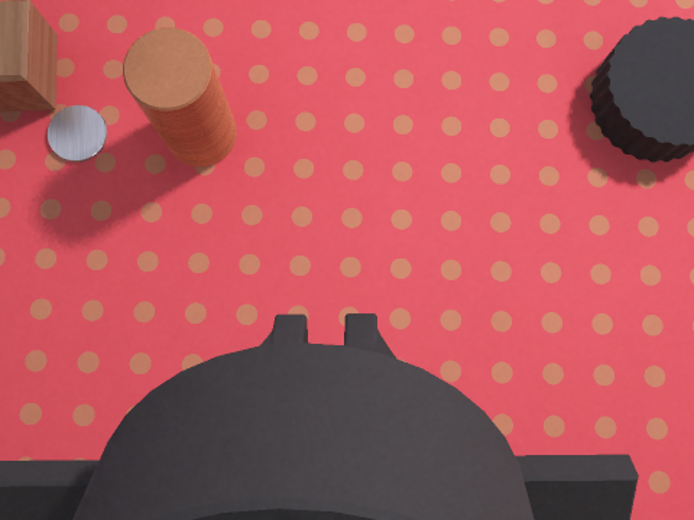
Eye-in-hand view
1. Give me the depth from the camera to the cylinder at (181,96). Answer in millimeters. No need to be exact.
~205mm
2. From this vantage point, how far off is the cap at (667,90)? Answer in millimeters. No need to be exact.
~244mm
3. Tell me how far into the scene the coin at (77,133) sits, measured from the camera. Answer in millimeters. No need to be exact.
~256mm
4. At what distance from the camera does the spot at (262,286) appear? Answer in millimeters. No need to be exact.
~250mm
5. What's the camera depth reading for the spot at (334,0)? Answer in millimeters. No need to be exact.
~267mm
